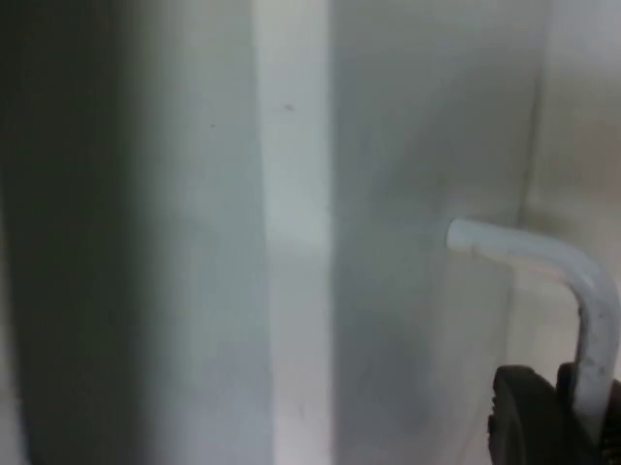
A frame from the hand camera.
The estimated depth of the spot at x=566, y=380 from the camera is 4.4 inches.
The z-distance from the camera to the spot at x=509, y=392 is 4.2 inches.
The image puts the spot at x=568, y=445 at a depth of 3.4 inches.
